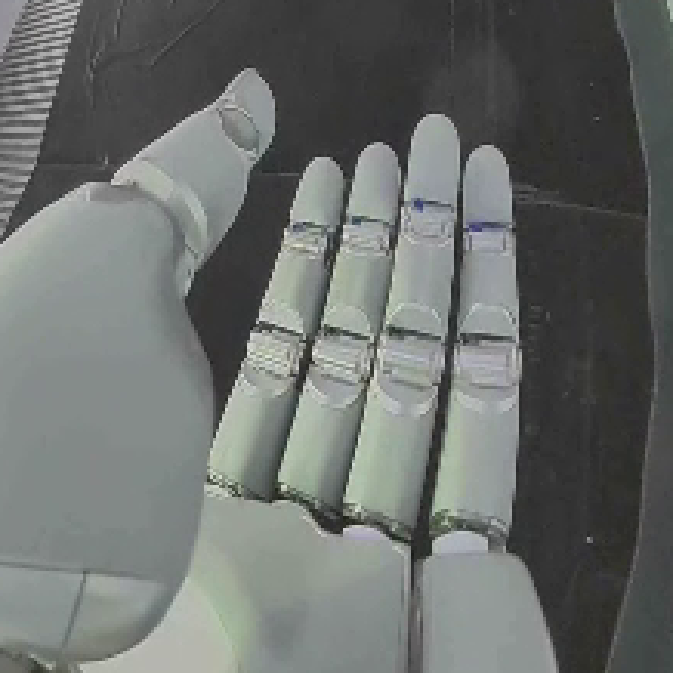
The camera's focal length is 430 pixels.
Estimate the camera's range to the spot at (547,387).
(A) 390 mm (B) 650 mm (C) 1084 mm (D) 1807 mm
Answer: B
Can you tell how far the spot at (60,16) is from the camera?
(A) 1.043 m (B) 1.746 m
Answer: A
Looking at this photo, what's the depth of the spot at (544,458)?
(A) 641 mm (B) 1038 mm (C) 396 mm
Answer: A
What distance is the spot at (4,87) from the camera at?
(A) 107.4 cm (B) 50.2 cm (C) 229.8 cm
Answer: A
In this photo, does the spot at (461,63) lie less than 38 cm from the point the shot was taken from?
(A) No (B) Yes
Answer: A
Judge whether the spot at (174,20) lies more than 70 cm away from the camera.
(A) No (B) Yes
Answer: B
